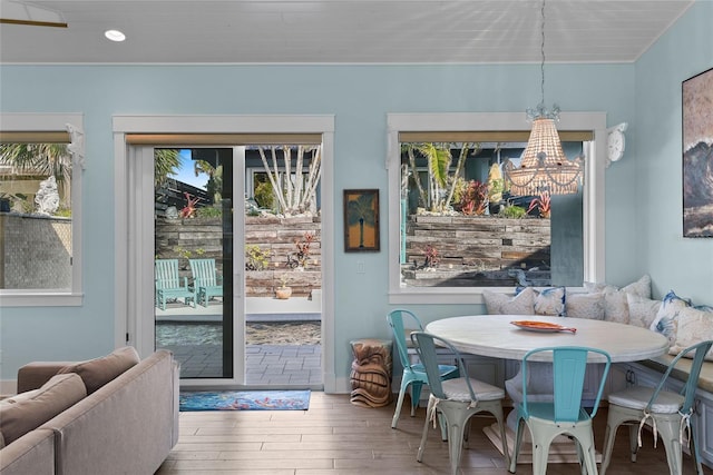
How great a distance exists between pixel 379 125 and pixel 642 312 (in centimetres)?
247

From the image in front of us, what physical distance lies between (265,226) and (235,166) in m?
3.39

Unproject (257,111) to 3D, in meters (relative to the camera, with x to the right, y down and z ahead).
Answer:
(-0.83, -1.05, 4.06)

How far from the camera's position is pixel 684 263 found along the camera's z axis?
11.2ft

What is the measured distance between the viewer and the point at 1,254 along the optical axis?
13.6ft

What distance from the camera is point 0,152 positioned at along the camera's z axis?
164 inches

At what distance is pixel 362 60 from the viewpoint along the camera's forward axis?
404 cm

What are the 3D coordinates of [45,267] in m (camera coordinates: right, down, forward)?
(-2.65, 0.26, 4.13)

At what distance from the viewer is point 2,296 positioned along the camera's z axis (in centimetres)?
404

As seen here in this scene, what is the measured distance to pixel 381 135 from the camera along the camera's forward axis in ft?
13.4

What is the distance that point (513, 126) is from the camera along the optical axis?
13.3 ft

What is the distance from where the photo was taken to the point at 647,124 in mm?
3867

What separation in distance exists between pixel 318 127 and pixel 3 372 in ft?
10.8

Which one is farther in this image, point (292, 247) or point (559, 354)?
point (292, 247)

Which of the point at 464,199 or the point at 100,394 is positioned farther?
the point at 464,199

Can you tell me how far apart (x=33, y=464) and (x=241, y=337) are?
2.77 metres

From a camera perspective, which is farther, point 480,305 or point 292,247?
point 292,247

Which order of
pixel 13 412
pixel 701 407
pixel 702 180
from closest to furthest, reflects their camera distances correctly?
pixel 13 412 → pixel 701 407 → pixel 702 180

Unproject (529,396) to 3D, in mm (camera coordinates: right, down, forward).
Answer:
(1004, 923, 2811)

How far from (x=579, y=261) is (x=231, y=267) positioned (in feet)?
9.94

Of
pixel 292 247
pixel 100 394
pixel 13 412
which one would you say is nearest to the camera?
pixel 13 412

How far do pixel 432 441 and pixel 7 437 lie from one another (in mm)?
2251

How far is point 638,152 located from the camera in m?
4.01
